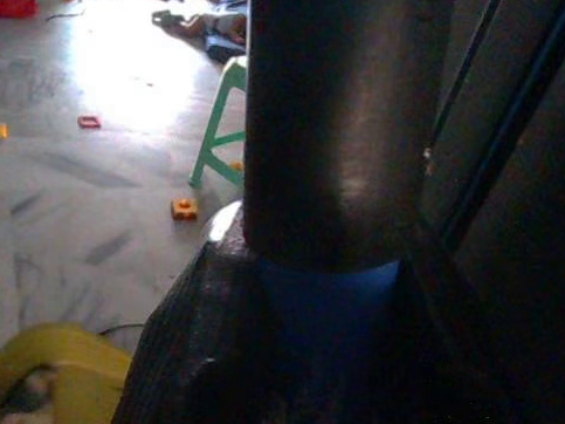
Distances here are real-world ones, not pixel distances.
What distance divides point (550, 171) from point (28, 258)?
1.103 meters

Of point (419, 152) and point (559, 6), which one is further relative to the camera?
point (559, 6)

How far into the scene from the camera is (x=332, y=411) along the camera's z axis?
75 millimetres

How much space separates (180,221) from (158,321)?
132.7 cm

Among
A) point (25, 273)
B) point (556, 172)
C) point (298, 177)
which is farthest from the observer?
point (25, 273)

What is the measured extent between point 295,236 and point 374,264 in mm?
11

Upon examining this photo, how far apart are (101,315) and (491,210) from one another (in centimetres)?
85.7

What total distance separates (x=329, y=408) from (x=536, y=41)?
403 millimetres

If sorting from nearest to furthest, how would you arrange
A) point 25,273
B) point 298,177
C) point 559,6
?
1. point 298,177
2. point 559,6
3. point 25,273

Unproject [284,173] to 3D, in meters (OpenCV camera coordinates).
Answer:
(0.000, -0.005, 0.061)

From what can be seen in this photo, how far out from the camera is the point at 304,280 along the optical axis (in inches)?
2.54

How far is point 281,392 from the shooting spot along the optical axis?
7.3cm

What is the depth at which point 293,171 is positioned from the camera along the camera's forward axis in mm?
60

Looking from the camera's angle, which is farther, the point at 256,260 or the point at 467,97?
the point at 467,97

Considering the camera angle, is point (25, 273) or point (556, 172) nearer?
point (556, 172)

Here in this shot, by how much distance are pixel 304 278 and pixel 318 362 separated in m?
0.014

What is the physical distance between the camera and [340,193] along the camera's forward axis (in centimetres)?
6.0

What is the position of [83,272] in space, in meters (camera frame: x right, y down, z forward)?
(-0.478, 0.144, 1.132)

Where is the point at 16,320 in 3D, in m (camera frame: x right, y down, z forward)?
(-0.552, 0.224, 0.978)

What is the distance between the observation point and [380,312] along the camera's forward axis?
0.068 metres

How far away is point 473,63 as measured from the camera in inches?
15.22

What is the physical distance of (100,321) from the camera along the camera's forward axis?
102.7 centimetres

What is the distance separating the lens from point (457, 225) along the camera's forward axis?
0.492 meters
